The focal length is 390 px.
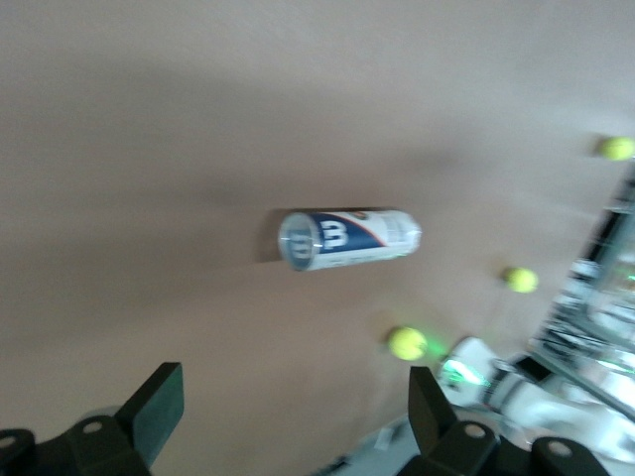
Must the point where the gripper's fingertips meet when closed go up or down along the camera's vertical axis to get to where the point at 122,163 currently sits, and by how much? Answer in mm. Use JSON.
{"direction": "up", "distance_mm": 137}

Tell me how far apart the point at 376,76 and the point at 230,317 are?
0.374m

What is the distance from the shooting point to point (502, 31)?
1.999 feet

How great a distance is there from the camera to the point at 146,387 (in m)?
0.129

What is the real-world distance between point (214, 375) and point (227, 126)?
354mm

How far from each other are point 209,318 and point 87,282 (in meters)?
0.160

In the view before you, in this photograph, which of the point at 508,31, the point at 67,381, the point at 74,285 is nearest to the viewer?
the point at 74,285

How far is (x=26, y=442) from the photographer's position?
98 mm

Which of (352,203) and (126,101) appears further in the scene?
(352,203)

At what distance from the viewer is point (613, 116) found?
105.7cm

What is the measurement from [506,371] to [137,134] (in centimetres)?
103.4

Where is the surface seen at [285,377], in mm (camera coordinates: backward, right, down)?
(-663, -61, 234)

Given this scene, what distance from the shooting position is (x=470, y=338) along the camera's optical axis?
1132 mm

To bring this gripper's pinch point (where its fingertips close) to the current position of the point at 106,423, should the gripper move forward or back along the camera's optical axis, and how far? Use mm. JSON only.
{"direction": "back", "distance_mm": 57}

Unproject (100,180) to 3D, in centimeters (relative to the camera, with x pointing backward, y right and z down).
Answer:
(-35.4, -20.4, -5.7)

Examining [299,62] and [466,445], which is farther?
[299,62]

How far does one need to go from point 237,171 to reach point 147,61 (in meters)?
0.140

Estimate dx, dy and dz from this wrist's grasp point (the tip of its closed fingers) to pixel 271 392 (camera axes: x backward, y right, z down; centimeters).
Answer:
(-49.4, -7.4, 19.5)

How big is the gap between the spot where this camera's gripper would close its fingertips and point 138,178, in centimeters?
29.6

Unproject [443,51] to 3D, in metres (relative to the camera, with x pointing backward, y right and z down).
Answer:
(-0.547, 0.175, -0.274)

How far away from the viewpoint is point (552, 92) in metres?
0.793

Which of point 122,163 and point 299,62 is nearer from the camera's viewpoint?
point 122,163

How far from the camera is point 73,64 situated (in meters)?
0.306

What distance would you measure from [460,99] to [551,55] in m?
0.265

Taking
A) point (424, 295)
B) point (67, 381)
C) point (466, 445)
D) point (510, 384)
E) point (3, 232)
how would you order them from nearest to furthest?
1. point (466, 445)
2. point (3, 232)
3. point (67, 381)
4. point (424, 295)
5. point (510, 384)

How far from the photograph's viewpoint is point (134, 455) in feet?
0.287

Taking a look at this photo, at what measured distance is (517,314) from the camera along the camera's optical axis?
1.320 metres
